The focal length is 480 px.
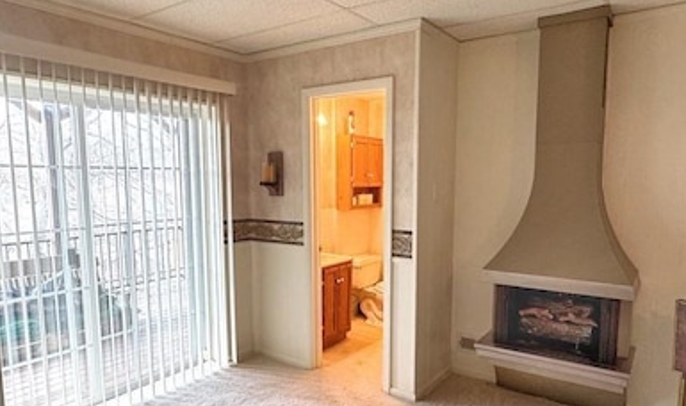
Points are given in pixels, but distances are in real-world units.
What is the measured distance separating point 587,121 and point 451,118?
0.86 metres

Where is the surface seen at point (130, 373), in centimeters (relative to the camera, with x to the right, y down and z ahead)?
(-135, 108, 296)

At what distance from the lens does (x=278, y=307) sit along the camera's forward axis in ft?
12.3

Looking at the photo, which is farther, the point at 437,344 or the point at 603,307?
the point at 437,344

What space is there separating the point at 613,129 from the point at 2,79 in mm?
3327

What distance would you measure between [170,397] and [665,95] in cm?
350

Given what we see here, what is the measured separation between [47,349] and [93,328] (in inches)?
10.4

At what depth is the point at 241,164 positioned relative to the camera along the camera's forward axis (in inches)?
146

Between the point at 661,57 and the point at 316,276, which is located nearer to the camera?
the point at 661,57

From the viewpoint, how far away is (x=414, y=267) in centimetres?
303

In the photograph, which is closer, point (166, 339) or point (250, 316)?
point (166, 339)

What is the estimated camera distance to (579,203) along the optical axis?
281 cm

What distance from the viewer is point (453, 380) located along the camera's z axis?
11.2ft

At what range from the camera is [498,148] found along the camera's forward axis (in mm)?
3279

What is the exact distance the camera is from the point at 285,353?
3.72 meters

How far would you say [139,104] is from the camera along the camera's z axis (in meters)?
2.94

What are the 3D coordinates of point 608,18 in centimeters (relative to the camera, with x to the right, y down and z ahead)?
(149, -103, 277)

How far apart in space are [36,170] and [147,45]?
1.06m

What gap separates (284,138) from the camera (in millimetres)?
3564

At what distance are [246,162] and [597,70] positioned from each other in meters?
2.45

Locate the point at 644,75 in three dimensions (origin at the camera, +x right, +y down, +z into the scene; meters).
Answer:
(1.72, -0.72, 2.80)
